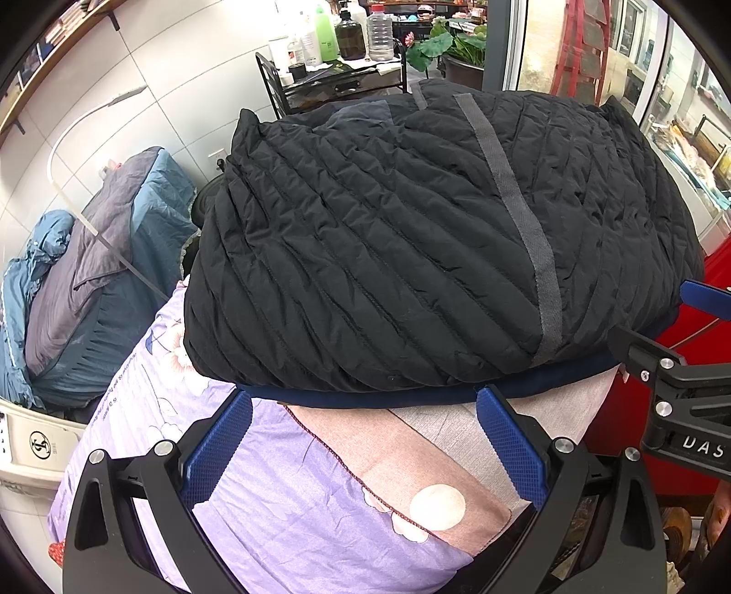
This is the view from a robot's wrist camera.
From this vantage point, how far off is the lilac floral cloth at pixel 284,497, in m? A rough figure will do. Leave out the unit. 0.32
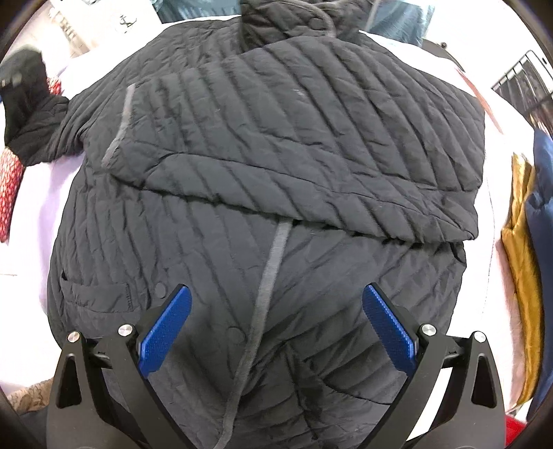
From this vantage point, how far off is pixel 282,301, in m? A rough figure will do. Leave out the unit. 0.30
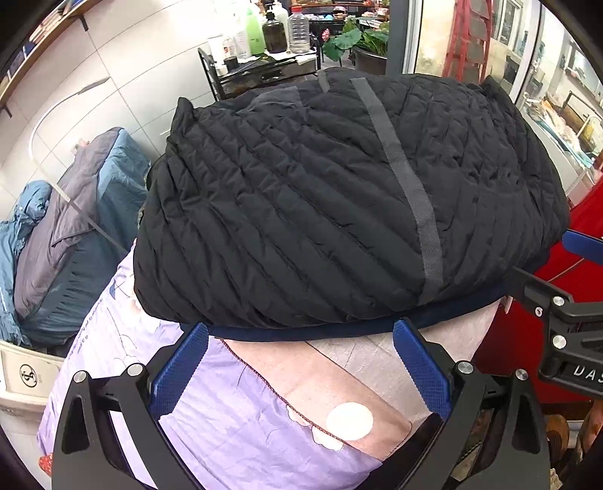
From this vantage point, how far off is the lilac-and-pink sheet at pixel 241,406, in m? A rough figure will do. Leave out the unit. 0.32
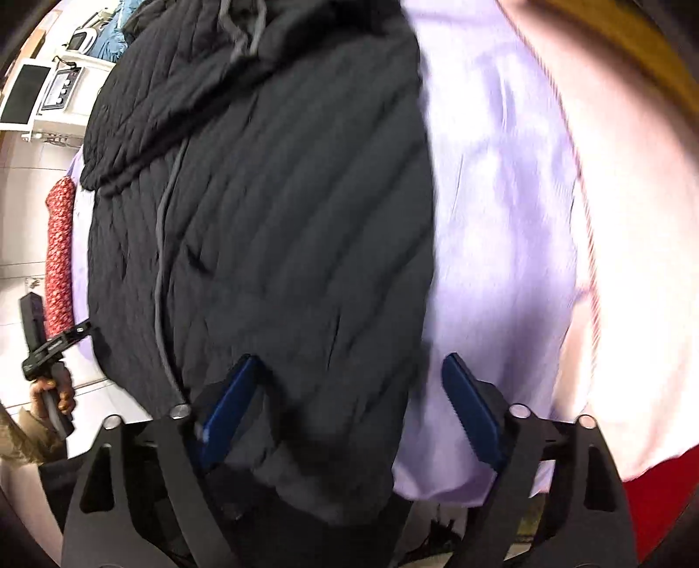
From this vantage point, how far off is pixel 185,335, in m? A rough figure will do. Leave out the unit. 0.18
